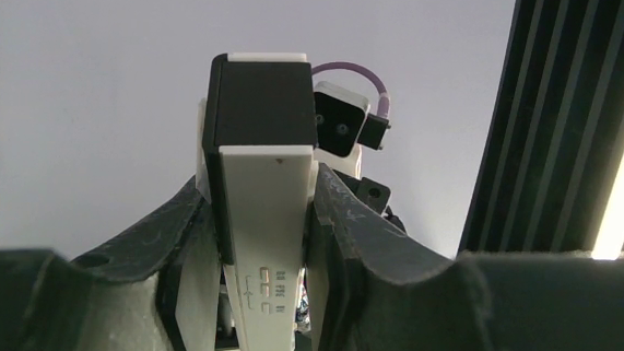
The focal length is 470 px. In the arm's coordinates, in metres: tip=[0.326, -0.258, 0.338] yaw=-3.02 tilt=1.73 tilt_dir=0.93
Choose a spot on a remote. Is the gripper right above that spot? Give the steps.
Remote: at (261, 161)
Where the gripper would land: left of the picture
Offset right in the picture ≈ 0.054 m
Offset up in the picture ≈ -0.014 m
Picture right, in the arm's axes = (cos(yaw), sin(yaw)) = (cos(-3.02), sin(-3.02)) = (-0.993, -0.121)
Picture up, in the arm's axes = (-sin(yaw), cos(yaw)) = (0.121, -0.993)
Move = offset right × picture right + offset up × picture up = 0.054 × (-0.993, -0.121) + (-0.014) × (0.121, -0.993) = (-0.055, 0.007) m
Goal = tip + move = (0.326, -0.258) + (-0.055, 0.007) = (0.271, -0.251) m
Distance to move = √((-0.055)² + 0.007²) = 0.055 m
Lined up (within 0.02 m)? 0.055 ≥ 0.02, so no
